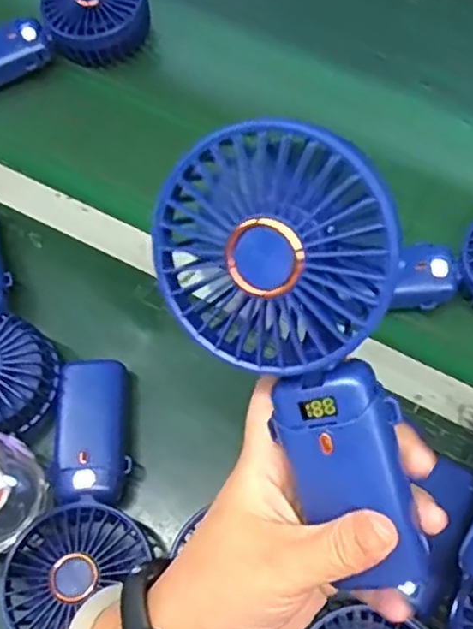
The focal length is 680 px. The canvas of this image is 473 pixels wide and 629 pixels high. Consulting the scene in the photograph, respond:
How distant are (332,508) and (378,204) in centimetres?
12.0

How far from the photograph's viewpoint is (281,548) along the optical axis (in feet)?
0.832

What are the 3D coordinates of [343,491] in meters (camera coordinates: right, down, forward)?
(0.042, 0.070, 0.260)

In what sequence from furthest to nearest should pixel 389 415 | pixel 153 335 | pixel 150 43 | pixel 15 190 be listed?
pixel 150 43
pixel 15 190
pixel 153 335
pixel 389 415

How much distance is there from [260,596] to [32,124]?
0.489m

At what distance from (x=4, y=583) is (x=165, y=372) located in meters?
0.173

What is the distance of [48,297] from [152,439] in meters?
0.139

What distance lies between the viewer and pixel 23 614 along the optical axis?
0.379 metres

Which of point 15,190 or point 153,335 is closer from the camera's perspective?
point 153,335

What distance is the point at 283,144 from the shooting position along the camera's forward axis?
0.226 meters

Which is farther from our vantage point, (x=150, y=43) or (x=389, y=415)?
(x=150, y=43)

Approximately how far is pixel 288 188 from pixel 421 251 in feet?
0.930

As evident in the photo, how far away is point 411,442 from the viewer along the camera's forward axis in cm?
27.2

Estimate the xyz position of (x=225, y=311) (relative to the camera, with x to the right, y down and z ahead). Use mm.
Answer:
(-4, 0, 251)

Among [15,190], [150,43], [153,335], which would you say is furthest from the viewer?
[150,43]

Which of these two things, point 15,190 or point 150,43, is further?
point 150,43

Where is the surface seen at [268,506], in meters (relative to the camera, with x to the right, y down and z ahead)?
(0.013, 0.078, 0.269)

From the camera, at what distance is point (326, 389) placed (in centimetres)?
25.3

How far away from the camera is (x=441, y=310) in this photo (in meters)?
0.497

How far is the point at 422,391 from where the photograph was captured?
46.6 cm

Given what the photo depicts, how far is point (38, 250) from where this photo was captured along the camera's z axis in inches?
20.54

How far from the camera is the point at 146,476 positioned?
46.1 centimetres
